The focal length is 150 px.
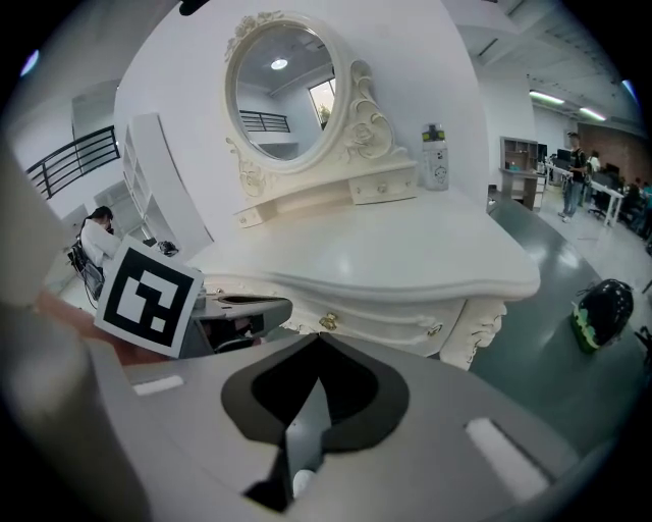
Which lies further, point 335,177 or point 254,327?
point 335,177

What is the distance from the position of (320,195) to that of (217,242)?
51.5cm

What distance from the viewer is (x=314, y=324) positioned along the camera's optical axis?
0.980 feet

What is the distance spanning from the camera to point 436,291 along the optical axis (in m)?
0.134

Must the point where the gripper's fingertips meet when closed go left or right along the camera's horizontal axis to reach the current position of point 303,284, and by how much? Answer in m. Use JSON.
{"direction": "left", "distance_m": 0.024}

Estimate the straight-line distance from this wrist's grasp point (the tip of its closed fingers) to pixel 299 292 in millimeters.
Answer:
131

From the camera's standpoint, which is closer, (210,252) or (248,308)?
(248,308)

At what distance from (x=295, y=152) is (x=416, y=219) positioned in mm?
505

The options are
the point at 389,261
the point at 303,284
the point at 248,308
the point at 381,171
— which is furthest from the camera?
the point at 381,171

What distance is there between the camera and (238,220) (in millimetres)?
616

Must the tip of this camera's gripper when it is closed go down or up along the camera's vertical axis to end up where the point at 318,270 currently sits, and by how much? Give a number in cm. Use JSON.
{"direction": "up", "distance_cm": 3.5}

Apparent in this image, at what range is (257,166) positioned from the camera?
1.845ft

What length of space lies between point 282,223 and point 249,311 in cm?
40.4

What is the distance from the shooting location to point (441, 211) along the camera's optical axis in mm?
254

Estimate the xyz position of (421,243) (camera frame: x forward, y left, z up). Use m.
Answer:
(0.196, -0.136, 0.021)

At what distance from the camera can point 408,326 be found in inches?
8.00

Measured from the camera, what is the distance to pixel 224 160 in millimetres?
629

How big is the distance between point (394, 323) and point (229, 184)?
93.9 cm

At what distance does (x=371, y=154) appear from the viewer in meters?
0.402

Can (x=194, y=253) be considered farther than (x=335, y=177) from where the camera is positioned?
Yes

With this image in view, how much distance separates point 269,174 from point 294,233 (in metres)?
0.377

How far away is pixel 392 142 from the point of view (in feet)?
1.177

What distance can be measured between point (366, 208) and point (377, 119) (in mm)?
271

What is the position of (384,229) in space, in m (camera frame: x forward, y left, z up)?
(0.258, -0.105, 0.050)

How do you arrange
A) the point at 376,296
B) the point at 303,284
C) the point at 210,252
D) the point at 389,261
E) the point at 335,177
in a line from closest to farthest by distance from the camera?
the point at 376,296
the point at 389,261
the point at 303,284
the point at 335,177
the point at 210,252

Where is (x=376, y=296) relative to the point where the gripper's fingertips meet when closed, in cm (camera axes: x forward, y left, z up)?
(5.2, -6.3, 1.2)

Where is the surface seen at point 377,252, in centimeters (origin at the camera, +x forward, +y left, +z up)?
(21.1, -7.4, 0.8)
